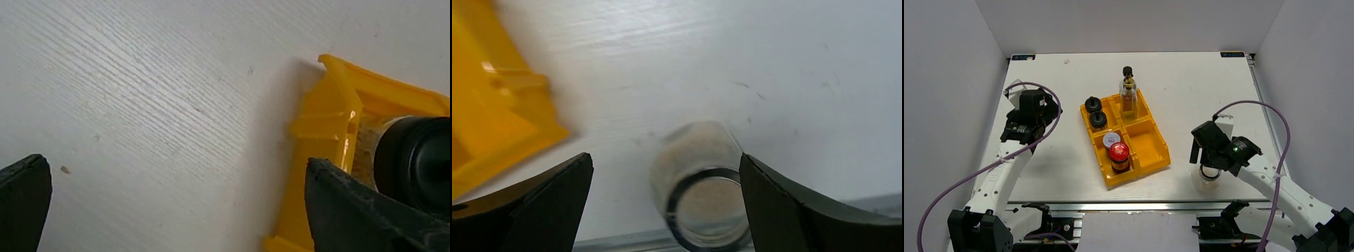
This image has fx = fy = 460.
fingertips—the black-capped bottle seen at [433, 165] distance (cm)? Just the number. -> 17.8
